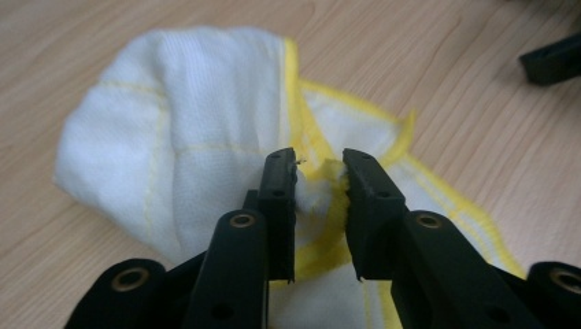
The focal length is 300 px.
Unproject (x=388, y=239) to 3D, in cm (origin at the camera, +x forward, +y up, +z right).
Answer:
(7.5, -1.9, 2.5)

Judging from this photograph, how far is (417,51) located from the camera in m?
0.19

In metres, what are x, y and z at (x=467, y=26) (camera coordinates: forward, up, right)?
(0.200, 0.094, 0.120)

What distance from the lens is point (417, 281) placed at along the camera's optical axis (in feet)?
0.20

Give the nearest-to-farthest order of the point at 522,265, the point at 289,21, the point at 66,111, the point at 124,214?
the point at 124,214, the point at 522,265, the point at 66,111, the point at 289,21

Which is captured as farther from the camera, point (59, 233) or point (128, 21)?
point (128, 21)

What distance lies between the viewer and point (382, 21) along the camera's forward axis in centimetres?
20.7

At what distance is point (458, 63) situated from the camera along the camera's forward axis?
0.18 metres

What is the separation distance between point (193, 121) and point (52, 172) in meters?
0.12

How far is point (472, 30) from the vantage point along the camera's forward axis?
0.648ft

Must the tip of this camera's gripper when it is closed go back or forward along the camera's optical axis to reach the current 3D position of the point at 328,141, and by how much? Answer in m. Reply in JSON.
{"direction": "forward", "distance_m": 0.028}

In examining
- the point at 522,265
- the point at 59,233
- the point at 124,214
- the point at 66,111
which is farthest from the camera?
the point at 66,111

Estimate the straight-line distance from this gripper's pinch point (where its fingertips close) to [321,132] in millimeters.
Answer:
40

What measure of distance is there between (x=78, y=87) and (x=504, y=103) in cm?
26.4

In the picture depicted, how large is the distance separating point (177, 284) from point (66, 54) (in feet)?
0.75

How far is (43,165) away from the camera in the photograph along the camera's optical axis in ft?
0.55

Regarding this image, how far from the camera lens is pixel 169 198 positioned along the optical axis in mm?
102

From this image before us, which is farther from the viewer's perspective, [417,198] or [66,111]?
[66,111]

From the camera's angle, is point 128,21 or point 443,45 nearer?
point 443,45

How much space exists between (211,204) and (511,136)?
0.16m

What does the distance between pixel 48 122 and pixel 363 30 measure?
0.692ft

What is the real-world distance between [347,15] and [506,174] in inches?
5.72

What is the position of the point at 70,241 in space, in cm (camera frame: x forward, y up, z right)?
(14.4, -3.8, -10.8)

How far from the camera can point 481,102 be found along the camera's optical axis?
16.9 cm

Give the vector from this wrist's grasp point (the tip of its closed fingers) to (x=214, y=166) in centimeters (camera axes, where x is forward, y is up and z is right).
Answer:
(-1.2, 0.7, -3.6)

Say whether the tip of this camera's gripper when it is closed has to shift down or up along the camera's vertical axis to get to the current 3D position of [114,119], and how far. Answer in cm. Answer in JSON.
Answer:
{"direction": "up", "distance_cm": 2.3}

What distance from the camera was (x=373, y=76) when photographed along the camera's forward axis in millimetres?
184
